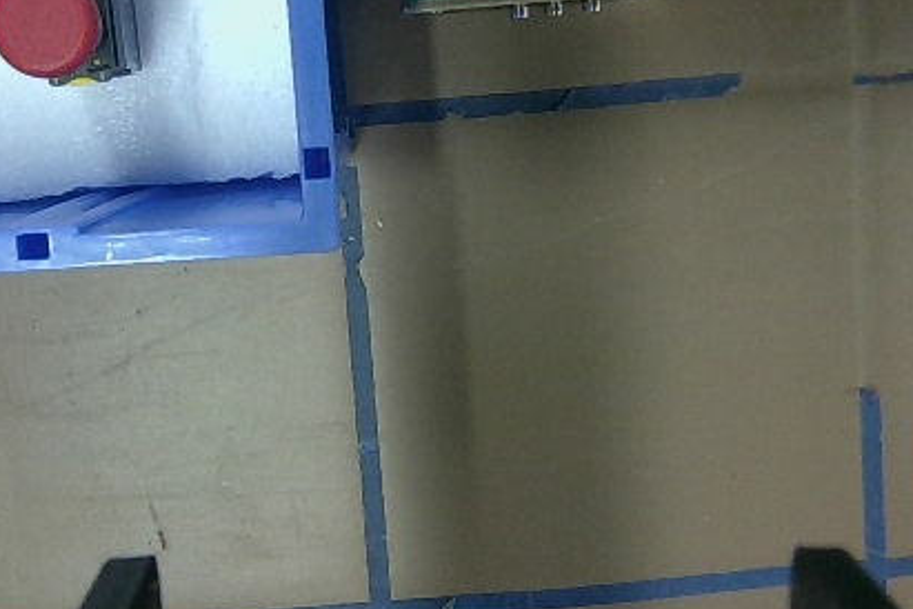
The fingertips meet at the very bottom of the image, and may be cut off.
hand lateral shift for the red button: left 0.135 m
TCP advance needed to reach the red button: 0.211 m
Cam view up-or-down from the gripper's centerline for the red button: up
